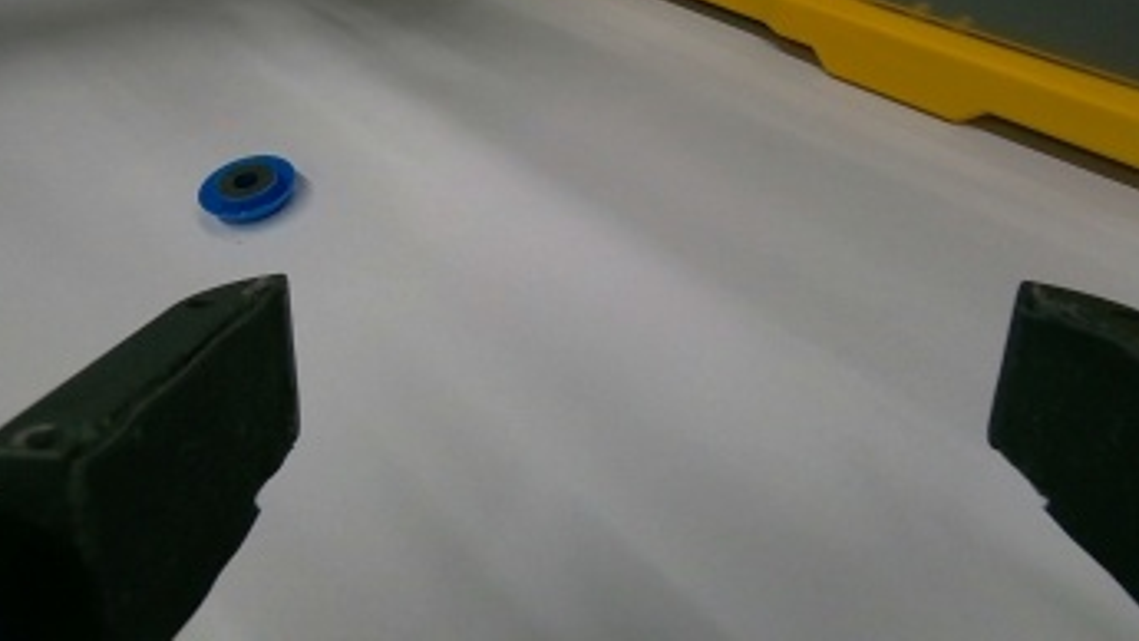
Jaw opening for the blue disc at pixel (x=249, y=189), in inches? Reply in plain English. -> The blue disc at pixel (x=249, y=189) has a width of 1.1 in.
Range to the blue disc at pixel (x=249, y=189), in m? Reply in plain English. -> The range from the camera to the blue disc at pixel (x=249, y=189) is 0.222 m.
